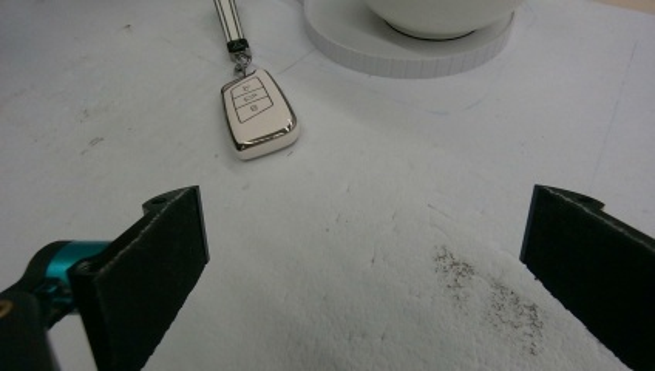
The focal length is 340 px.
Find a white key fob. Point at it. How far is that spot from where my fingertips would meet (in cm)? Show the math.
Where the fingertips would meet: pixel (353, 204), depth ≈ 11.2 cm
White key fob: pixel (263, 124), depth ≈ 19.1 cm
Ahead = object depth - fingertip depth = 19.1 - 11.2 = 7.9 cm
Right of the fingertips ≈ -4.5 cm
Down from the fingertips ≈ -4.1 cm
Total distance = √(ahead² + right² + down²) = √(7.9² + (-4.5)² + (-4.1)²) = 10.0 cm
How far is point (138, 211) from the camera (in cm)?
17.9
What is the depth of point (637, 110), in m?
0.20
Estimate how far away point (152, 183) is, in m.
0.19
